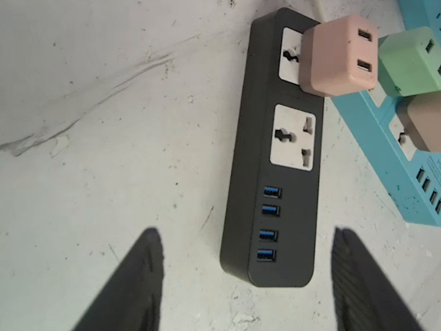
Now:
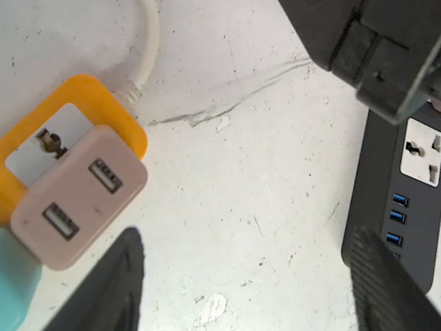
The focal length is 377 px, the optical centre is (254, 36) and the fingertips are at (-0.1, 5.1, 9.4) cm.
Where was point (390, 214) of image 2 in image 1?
[262, 209]
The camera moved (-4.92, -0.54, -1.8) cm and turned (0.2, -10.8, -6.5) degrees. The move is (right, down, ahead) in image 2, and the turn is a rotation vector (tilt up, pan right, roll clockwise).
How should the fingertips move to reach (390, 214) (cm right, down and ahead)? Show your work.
In image 1: (262, 209)
Lens distortion: small
Without the rotation = (262, 209) rotated by (-0.2, 10.8, 6.5) degrees = (314, 217)
Shift in x = 314 - 390 = -76 px
Pixels from centre = 314 - 254 = 60 px
Depth = (focal length * move right - pixels from centre * move ahead) / shift = (377 * (-4.92) - 60 * (-1.8)) / (-76) = (-1854.84 - (-108)) / (-76) = -1746.84 / (-76) = 23.0 cm
Right of the camera ~ 8.3 cm
Down from the camera ~ 10.1 cm
Offset = (right, down, depth) - fingertips = (8.3, 10.1, 23.0) - (-0.1, 5.1, 9.4) = (8.4, 5.0, 13.6) cm
Between the fingers? no
